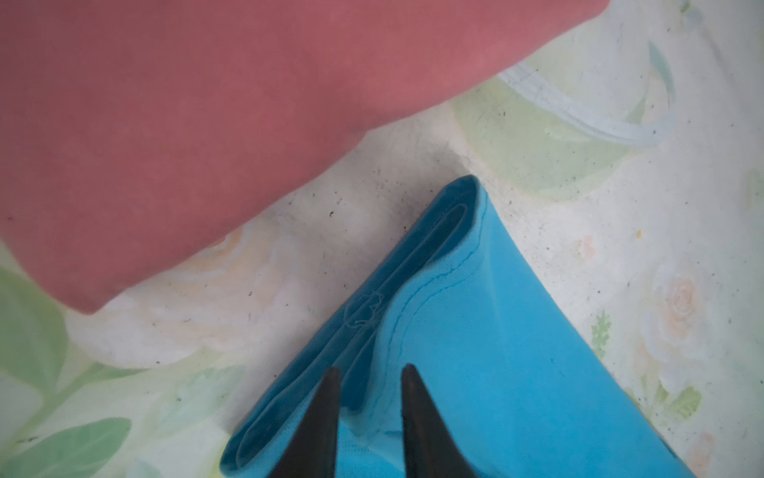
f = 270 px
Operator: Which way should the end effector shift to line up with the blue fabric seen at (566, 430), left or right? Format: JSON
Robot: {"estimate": "right"}
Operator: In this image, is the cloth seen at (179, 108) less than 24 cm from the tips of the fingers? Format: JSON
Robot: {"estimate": true}
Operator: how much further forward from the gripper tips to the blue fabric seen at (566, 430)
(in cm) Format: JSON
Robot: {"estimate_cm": 4.7}
